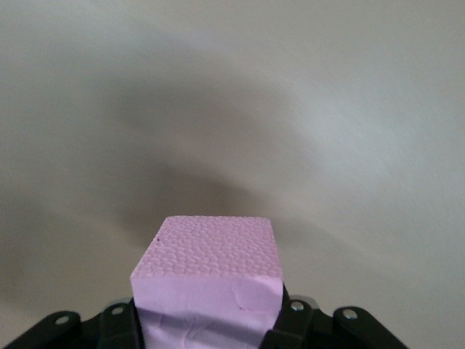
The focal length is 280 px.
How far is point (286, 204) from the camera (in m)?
0.21
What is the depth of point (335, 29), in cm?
18.3
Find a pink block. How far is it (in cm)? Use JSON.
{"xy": [207, 278], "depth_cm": 10.6}
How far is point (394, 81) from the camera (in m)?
0.19
